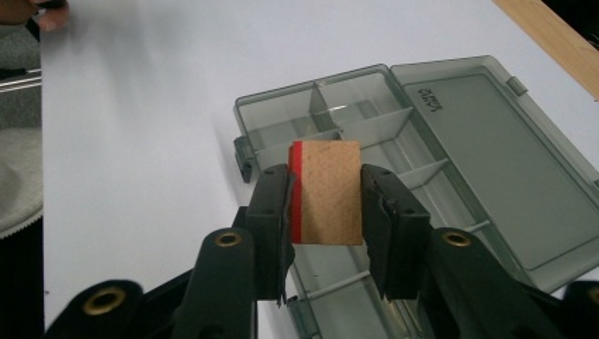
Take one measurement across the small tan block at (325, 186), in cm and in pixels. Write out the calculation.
Actual span ≈ 3.0 cm
Edge pixels: (325, 140), (325, 243)
Span in the image = 243 − 140 = 103 px
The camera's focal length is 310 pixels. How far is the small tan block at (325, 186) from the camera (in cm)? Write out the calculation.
Depth = focal length × actual span ÷ span in the image = 310 × 3.0 ÷ 103 = 9.0 cm
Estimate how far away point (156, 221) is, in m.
0.22
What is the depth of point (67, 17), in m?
0.28
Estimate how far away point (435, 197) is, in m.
0.24
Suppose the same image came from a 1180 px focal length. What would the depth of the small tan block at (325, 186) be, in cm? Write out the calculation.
Depth = focal length × actual span ÷ span in the image = 1180 × 3.0 ÷ 103 = 34.4 cm
